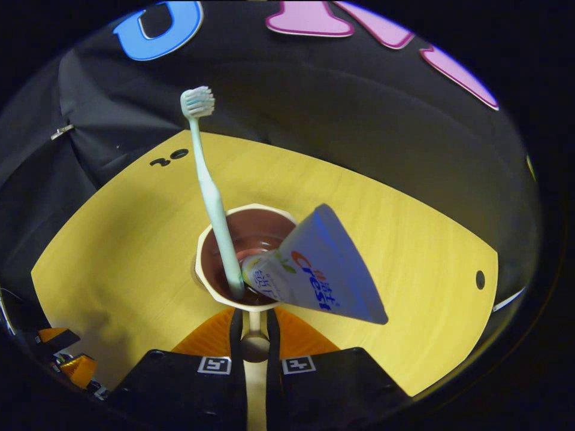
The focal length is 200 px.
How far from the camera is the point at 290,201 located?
1.128 ft

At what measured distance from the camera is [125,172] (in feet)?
1.358

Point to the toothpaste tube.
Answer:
(323, 269)

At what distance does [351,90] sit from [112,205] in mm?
582

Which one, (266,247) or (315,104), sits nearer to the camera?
(266,247)

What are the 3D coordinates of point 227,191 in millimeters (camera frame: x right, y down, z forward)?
(-114, -54, 357)

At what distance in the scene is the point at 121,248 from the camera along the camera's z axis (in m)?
0.260

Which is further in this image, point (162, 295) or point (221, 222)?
point (162, 295)

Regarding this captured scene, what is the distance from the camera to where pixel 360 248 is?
0.935 ft

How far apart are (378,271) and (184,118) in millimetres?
659

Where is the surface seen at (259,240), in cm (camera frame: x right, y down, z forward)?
(-2.2, 2.3, 15.1)

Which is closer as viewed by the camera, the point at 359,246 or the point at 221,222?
the point at 221,222

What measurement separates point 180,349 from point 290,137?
1.425 ft

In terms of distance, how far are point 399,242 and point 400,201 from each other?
0.372ft

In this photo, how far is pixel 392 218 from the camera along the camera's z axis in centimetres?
32.5

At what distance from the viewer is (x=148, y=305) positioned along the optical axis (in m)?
0.198

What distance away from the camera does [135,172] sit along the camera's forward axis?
41.2 centimetres

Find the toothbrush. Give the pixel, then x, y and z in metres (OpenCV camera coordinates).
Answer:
(212, 197), at (-0.044, -0.012, 0.107)

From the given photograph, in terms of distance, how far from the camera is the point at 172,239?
0.919 feet
